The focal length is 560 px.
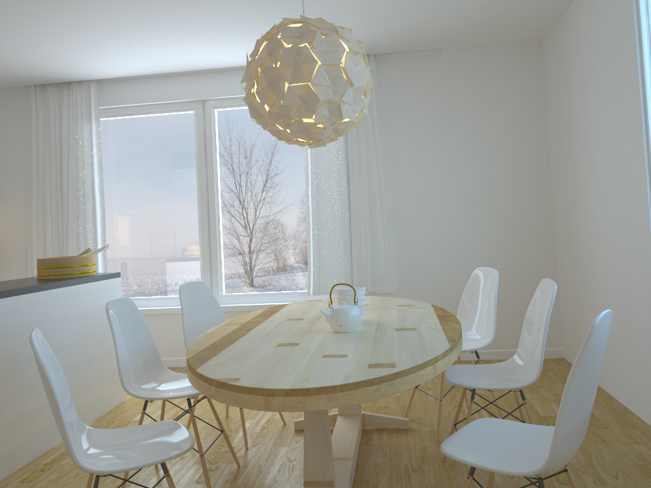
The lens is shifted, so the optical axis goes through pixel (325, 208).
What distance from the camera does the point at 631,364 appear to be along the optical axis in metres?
3.33

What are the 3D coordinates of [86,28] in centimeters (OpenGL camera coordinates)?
(-171, 128, -401)

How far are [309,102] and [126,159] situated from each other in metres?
3.43

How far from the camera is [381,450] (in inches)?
117

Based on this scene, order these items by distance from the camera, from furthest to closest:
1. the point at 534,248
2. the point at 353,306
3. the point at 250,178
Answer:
the point at 250,178, the point at 534,248, the point at 353,306

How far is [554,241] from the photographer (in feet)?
15.7

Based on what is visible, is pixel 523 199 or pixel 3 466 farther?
pixel 523 199

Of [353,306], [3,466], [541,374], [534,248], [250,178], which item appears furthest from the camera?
[250,178]

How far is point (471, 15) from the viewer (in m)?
4.14

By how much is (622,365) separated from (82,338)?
11.2 ft

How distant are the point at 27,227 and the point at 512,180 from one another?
452 centimetres

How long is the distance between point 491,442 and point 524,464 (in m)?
0.19

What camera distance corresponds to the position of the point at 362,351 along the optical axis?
6.72 ft

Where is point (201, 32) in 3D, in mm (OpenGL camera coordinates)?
(-922, 1316, -4195)

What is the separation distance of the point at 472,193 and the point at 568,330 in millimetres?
1354

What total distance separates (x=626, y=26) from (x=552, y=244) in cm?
214

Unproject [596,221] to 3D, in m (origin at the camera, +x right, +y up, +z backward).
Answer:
(1.82, -0.09, -3.79)

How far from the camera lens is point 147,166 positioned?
5372mm

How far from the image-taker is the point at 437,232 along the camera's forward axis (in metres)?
4.92

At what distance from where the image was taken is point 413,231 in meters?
4.94

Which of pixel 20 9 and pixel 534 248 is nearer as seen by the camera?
pixel 20 9

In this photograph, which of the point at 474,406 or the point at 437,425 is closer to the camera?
the point at 437,425

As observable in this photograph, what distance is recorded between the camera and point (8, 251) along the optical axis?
5419 millimetres
